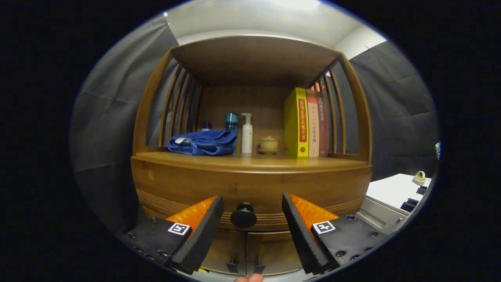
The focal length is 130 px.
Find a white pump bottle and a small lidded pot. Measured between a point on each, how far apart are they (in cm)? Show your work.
White pump bottle: at (247, 134), depth: about 53.3 cm
Small lidded pot: at (269, 144), depth: about 50.1 cm
Difference across the image: about 10.2 cm
Depth difference = 53.3 - 50.1 = 3.2 cm
Distance = sqrt(difference across the image^2 + depth difference^2) = sqrt(10.2^2 + 3.2^2) = 10.7 cm
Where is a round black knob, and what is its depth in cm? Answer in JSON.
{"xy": [243, 215], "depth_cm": 14.9}
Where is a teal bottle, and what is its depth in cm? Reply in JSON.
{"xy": [231, 122], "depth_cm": 51.9}
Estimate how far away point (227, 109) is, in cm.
59.3
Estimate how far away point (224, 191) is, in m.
0.200
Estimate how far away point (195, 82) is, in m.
0.501
